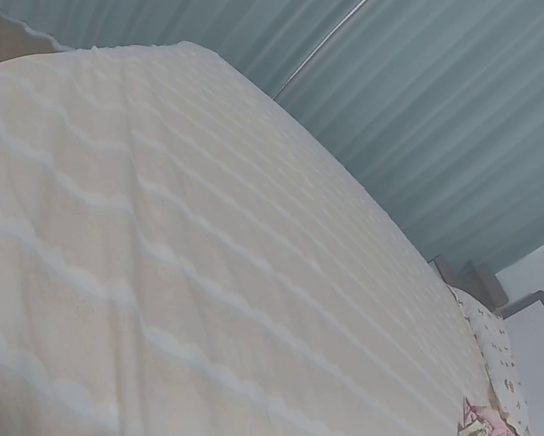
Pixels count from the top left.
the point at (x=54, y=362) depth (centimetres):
13.0
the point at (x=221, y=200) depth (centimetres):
38.5
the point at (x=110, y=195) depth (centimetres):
25.2
